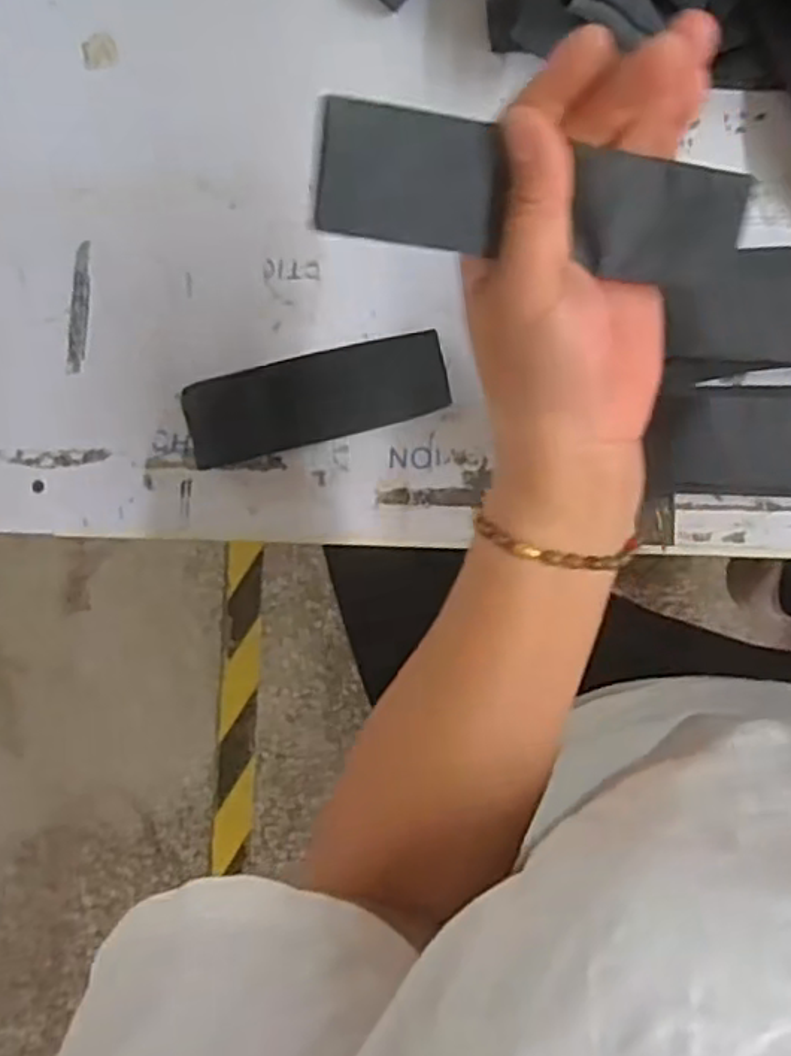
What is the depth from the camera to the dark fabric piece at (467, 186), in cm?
29.6
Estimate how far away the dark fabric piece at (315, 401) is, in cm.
49.6
